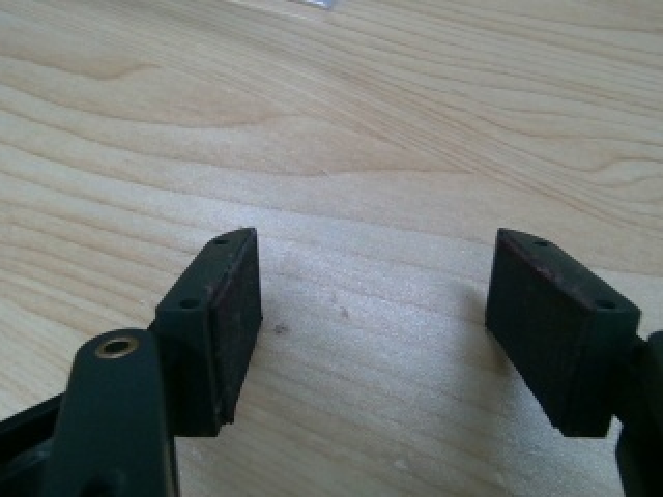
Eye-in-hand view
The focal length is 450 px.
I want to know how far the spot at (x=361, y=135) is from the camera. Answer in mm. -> roughly 138 mm
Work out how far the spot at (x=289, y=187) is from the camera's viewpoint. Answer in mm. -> roughly 129 mm
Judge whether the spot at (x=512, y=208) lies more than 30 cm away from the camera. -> no
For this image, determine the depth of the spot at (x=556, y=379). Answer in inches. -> roughly 2.8 in
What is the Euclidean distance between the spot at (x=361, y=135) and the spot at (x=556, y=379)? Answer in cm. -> roughly 9.1 cm
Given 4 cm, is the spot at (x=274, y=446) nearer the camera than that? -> no
